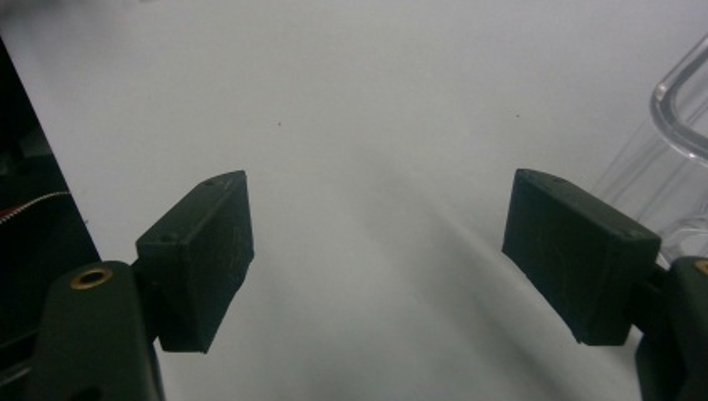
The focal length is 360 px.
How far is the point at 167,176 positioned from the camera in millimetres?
191

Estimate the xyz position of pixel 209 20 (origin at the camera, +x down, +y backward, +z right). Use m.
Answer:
(-0.116, -0.233, -0.093)

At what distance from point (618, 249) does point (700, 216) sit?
8.5cm

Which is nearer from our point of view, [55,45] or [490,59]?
[490,59]

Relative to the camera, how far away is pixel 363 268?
144mm

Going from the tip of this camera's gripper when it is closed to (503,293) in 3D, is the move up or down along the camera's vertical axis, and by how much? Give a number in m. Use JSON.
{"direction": "down", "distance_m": 0.026}

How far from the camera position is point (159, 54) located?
0.234m

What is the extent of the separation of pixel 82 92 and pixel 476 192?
258 millimetres

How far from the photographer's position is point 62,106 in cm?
24.0

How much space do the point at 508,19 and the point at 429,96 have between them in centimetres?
5.5

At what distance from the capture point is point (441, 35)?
0.179m

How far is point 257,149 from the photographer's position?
182 millimetres

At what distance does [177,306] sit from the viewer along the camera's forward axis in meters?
0.072

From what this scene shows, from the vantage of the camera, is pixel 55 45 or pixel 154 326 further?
pixel 55 45

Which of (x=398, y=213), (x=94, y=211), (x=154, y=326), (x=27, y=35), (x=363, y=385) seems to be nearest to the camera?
(x=154, y=326)

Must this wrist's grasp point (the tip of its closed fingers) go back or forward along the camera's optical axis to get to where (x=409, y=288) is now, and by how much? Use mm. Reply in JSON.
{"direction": "forward", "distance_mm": 24}

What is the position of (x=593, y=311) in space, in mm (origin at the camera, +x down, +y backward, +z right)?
(22, -72, 48)

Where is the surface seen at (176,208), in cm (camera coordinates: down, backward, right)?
(0.2, -8.2, -4.0)

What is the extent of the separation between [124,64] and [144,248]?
0.228 m

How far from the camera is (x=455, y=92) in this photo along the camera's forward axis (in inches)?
6.46

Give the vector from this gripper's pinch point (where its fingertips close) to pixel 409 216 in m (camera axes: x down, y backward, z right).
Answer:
(0.000, -0.035, 0.014)

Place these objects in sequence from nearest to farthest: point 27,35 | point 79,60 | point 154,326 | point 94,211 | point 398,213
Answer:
point 154,326
point 398,213
point 94,211
point 79,60
point 27,35

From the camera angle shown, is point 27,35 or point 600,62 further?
point 27,35

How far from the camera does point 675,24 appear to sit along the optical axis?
5.87 inches

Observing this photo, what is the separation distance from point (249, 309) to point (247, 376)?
2.5 centimetres

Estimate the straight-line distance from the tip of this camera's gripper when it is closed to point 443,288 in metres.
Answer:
0.041

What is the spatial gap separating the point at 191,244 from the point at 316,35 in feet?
0.545
